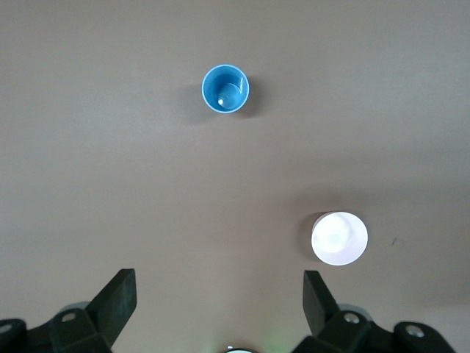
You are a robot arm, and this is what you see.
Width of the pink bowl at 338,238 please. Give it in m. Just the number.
0.13
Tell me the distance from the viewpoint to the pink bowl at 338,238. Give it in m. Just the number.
0.63
